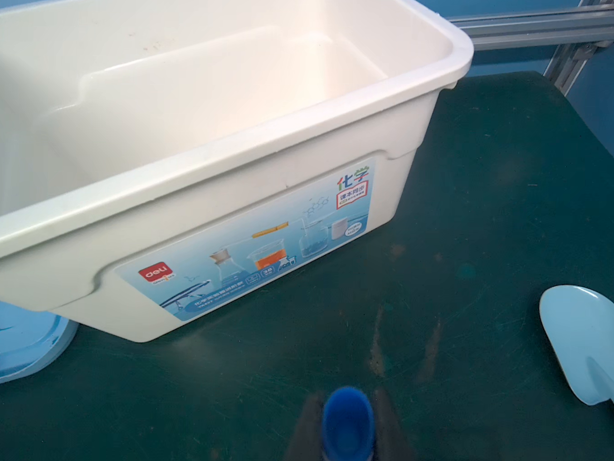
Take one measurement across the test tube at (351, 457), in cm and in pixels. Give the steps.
True size ~ 1.1 cm
Opposite edges: (323, 457), (371, 457)
Size in the image = 371 - 323 = 48 px
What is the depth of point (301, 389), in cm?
24.6
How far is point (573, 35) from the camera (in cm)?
39.6
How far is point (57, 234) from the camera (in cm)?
13.0
